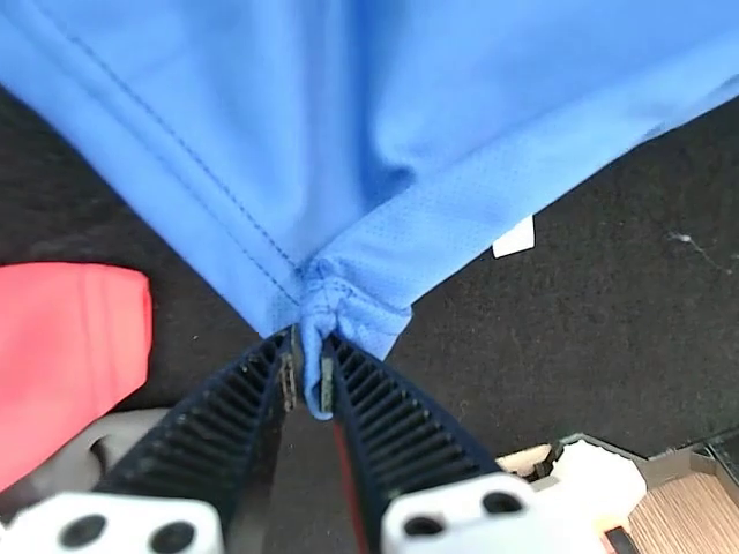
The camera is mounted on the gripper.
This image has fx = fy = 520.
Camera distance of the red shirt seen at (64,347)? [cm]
16.2 centimetres.
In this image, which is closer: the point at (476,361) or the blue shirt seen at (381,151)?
The blue shirt seen at (381,151).
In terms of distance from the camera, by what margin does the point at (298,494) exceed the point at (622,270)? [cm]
5.0 centimetres.
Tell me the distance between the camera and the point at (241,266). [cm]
15.8 centimetres.
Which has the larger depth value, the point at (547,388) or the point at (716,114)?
The point at (547,388).
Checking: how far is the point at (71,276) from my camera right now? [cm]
15.5 centimetres.
